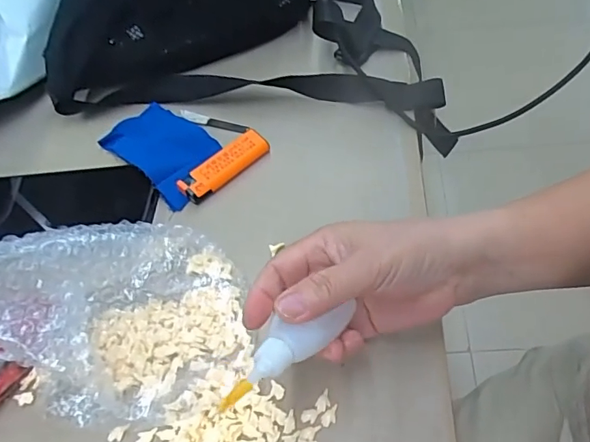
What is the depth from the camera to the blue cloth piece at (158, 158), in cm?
42.5
